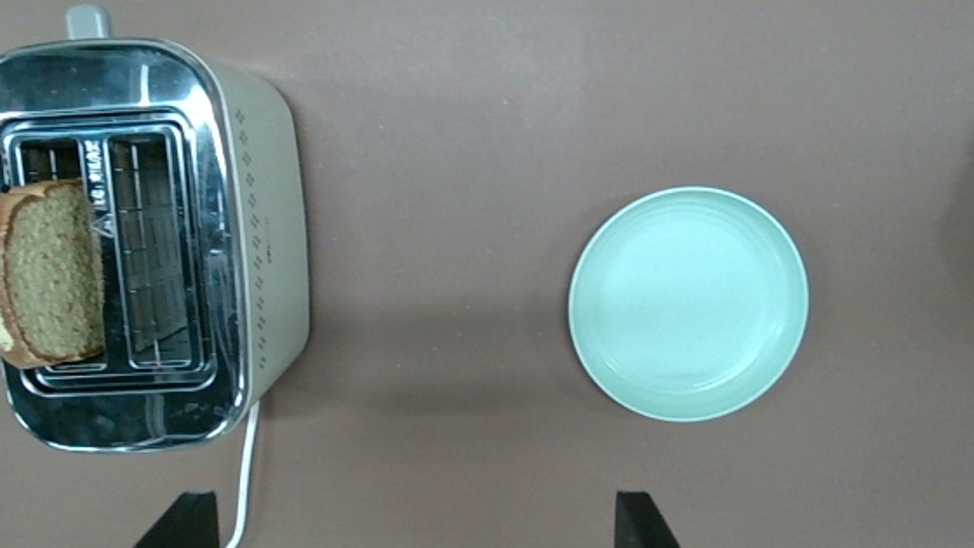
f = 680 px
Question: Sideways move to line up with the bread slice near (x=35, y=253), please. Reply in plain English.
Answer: The lateral move that lines the hand up with the bread slice near (x=35, y=253) is 22.7 centimetres to the left.

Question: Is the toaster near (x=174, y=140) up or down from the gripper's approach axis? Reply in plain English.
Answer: In the gripper's own frame, pointing straight at the toaster near (x=174, y=140) requires the gripper to move up.

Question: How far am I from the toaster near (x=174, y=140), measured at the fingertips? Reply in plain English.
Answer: Right now, the toaster near (x=174, y=140) is 30.1 centimetres from the gripper tips.

